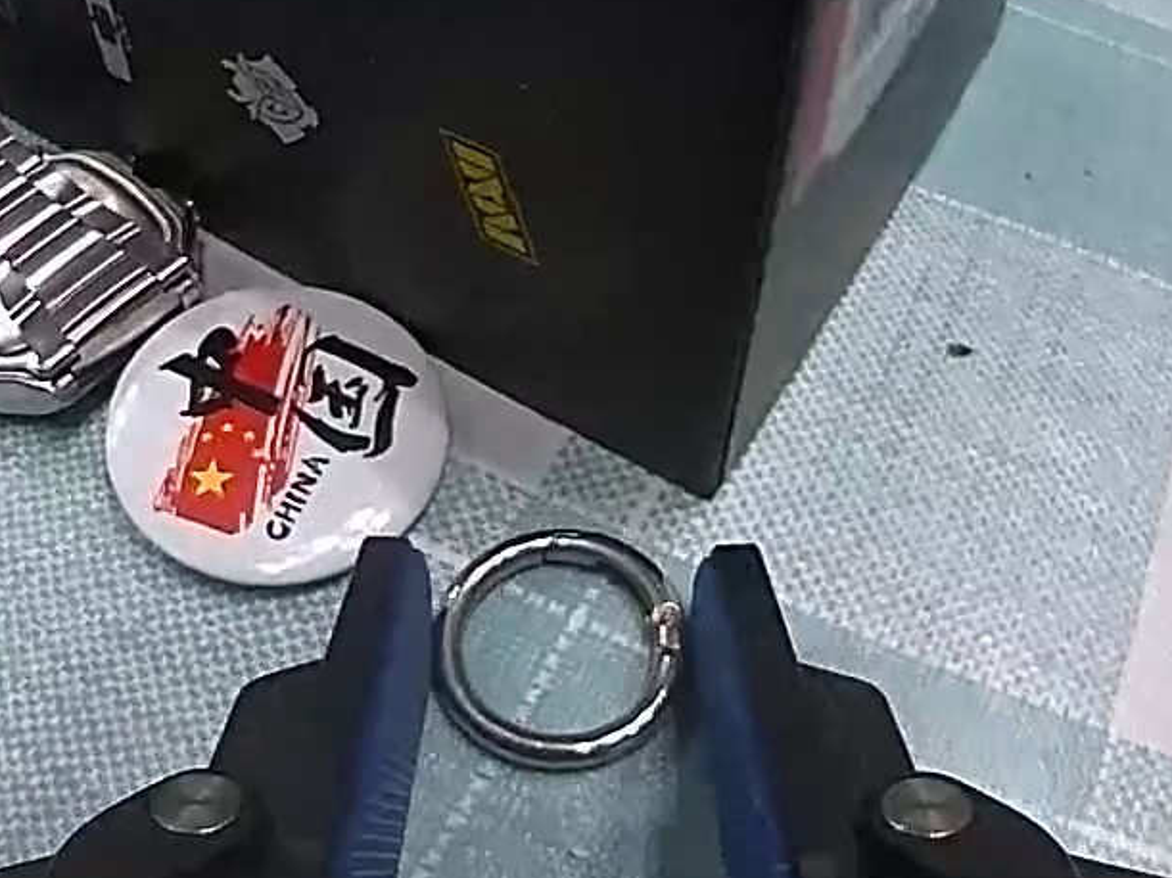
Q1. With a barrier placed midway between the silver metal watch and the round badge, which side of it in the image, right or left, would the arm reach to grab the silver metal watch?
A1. left

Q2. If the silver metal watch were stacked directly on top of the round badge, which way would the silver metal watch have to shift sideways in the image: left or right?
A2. right

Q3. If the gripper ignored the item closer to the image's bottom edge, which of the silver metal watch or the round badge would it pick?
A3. the silver metal watch

